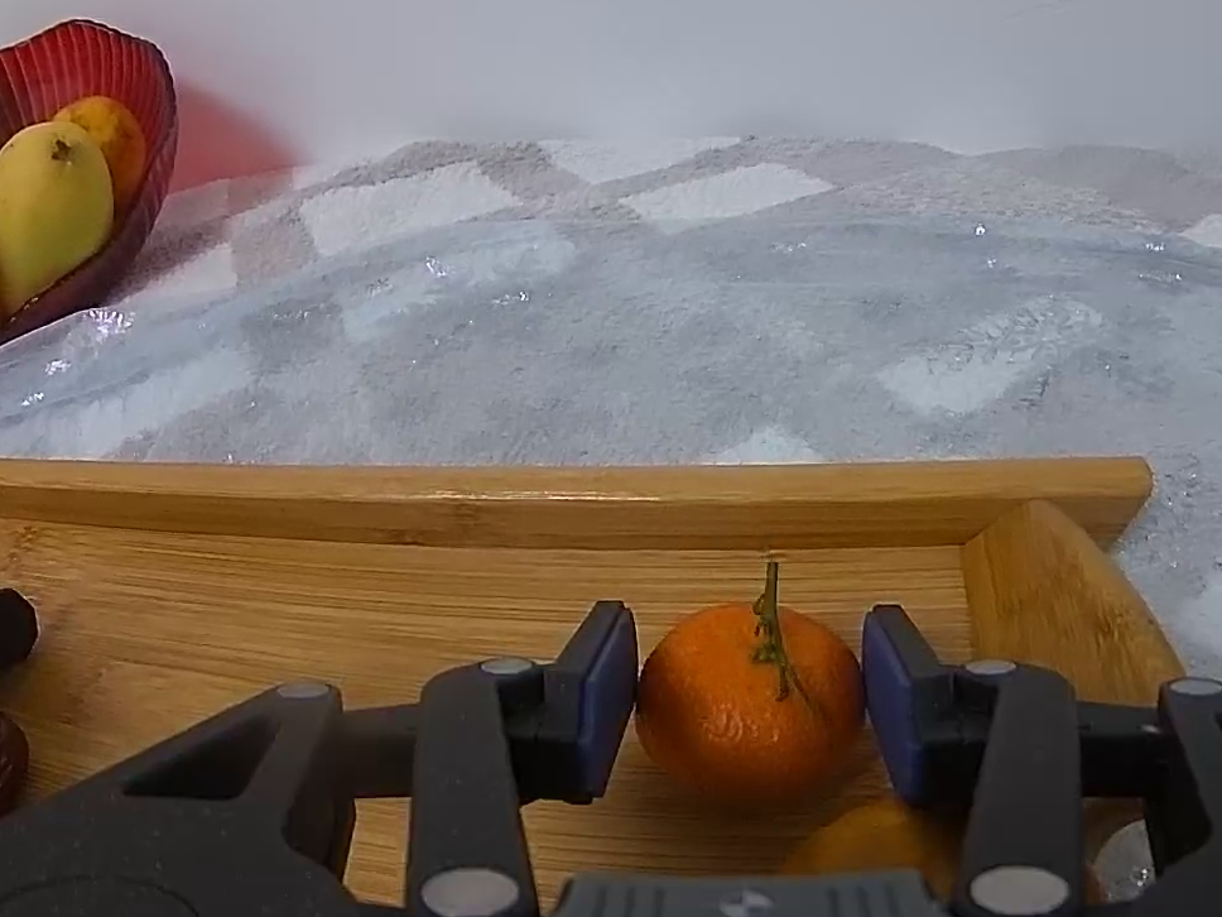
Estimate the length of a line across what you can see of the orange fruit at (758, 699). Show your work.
Physical size ≈ 3.3 cm
Edges: (670, 774), (834, 635)
Size in the image = √((834 - 670)² + (774 - 635)²) = 215 px
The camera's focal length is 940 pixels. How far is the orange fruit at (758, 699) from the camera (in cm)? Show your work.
Depth = focal length × physical size / size in the image = 940 × 3.3 / 215 = 14.4 cm
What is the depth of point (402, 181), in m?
0.45
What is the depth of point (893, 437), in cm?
25.6
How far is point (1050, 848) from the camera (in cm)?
6.3
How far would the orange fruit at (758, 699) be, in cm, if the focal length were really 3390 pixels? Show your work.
Depth = focal length × physical size / size in the image = 3390 × 3.3 / 215 = 52.0 cm
